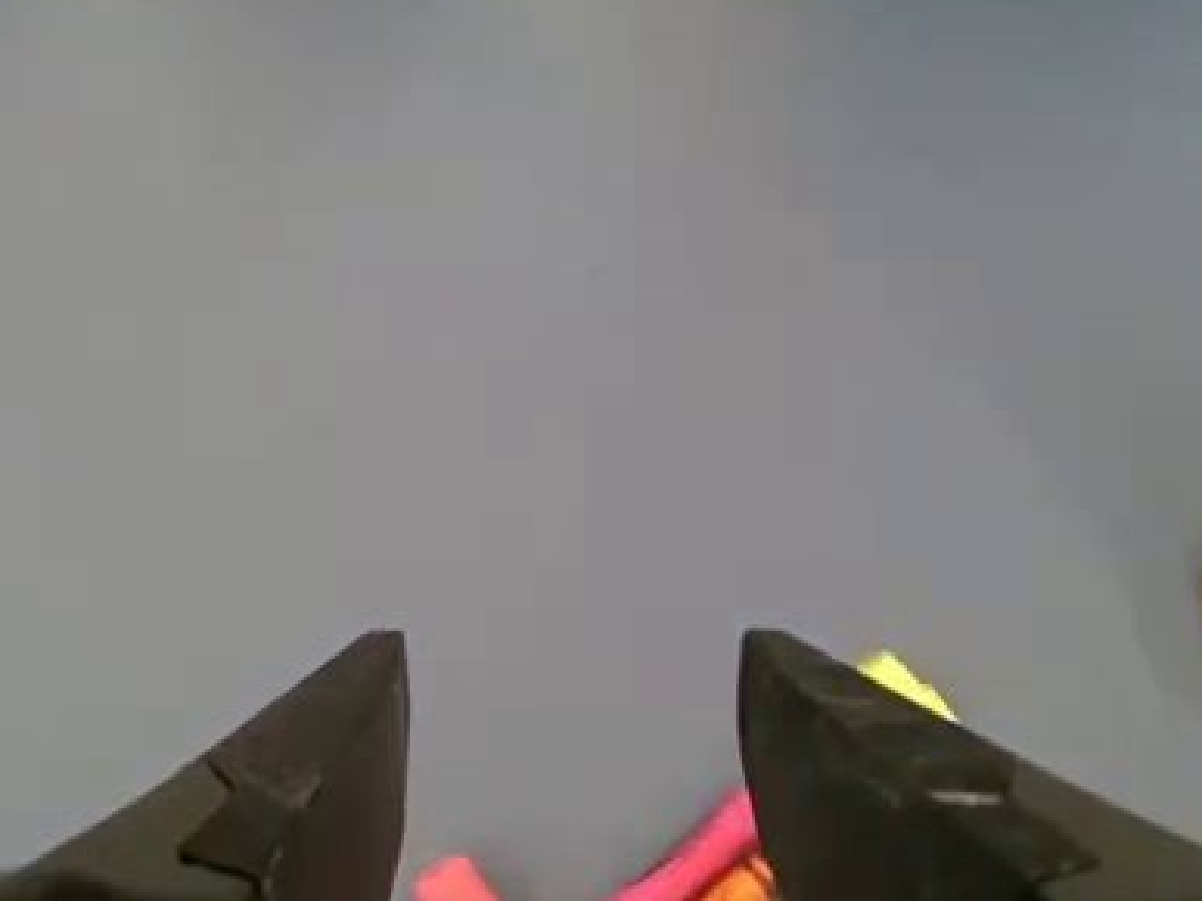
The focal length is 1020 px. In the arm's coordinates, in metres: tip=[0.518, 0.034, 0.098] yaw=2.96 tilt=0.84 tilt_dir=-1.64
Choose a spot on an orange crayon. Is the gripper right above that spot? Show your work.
Orange crayon: pixel (737, 899)
Spot straight below the gripper: (597, 843)
Offset right in the image ~ 0.025 m
Offset up in the image ~ -0.012 m
Image right, in the arm's axes = (cos(yaw), sin(yaw)) = (cos(2.96), sin(2.96)) = (-0.984, 0.181)
Image up, in the arm's axes = (-sin(yaw), cos(yaw)) = (-0.181, -0.984)
Move = offset right * image right + offset up * image up = 0.025 * (-0.984, 0.181) + (-0.012) * (-0.181, -0.984) = (-0.022, 0.016) m
New position = tip + move = (0.518, 0.034) + (-0.022, 0.016) = (0.496, 0.050) m
Distance to move = sqrt((-0.022)**2 + 0.016**2) = 0.027 m
Lined up (within 0.02 m)? 0.027 >= 0.02, so no
